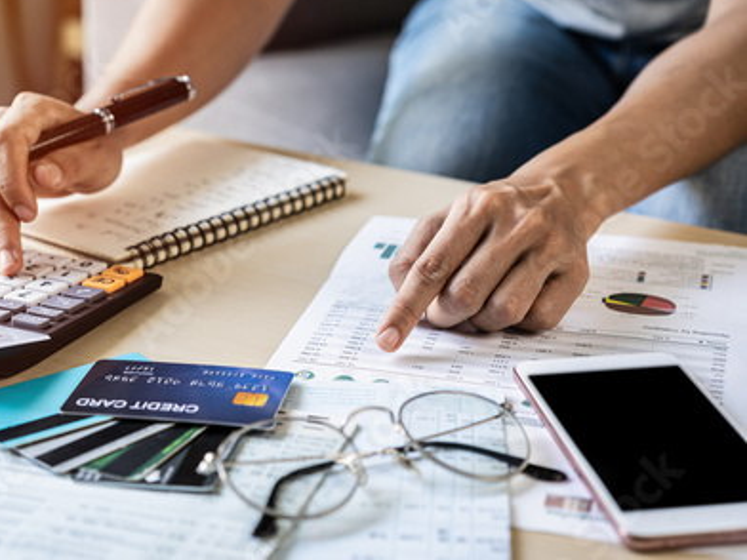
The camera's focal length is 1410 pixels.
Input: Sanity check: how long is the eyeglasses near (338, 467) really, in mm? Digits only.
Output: 118
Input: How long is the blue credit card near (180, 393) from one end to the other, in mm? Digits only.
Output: 82
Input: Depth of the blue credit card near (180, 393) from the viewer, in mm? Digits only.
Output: 546
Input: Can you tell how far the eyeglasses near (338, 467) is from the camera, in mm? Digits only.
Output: 509
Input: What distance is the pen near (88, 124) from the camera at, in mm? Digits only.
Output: 704
